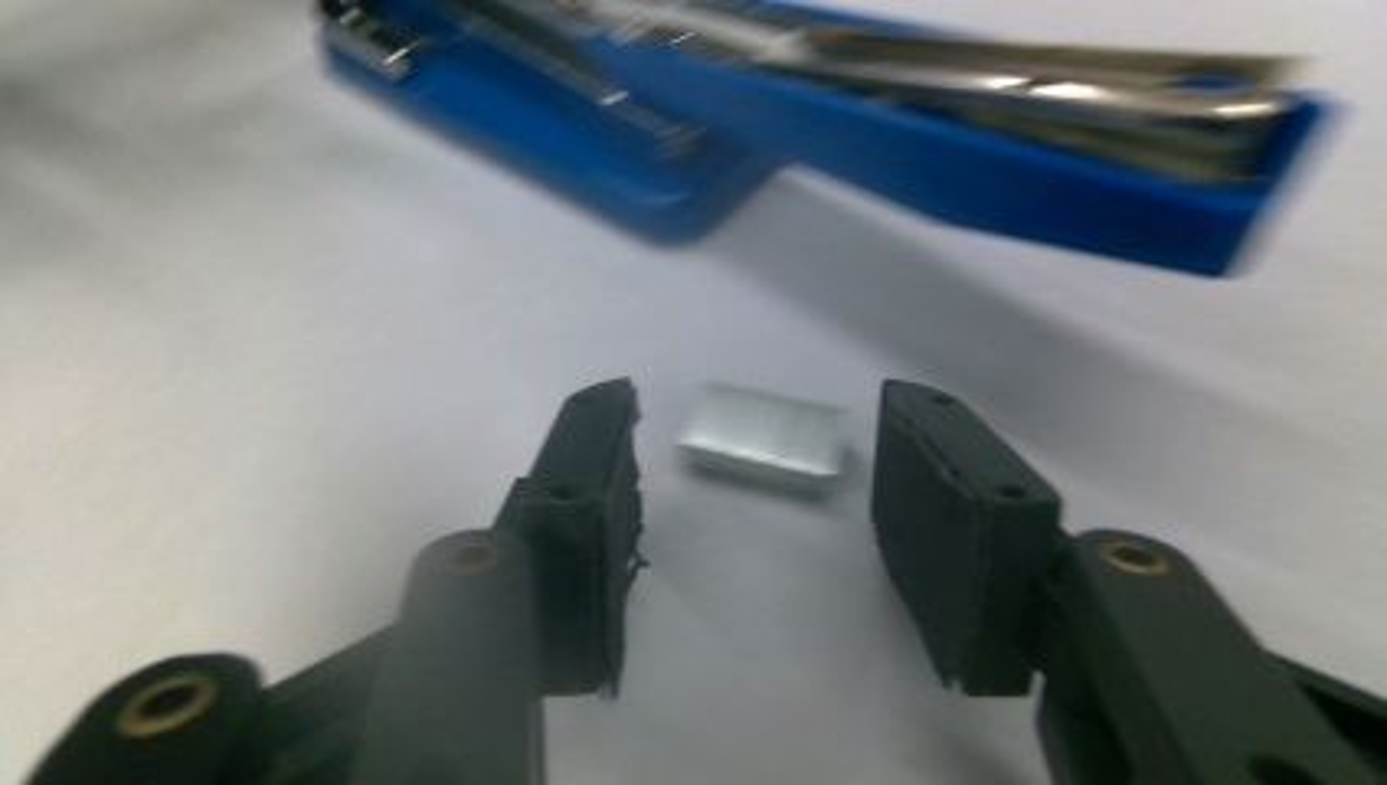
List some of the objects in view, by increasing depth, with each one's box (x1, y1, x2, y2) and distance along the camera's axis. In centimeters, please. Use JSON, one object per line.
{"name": "silver metal block", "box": [677, 383, 847, 494], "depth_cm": 11.8}
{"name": "blue stapler", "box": [321, 0, 1322, 275], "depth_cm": 13.7}

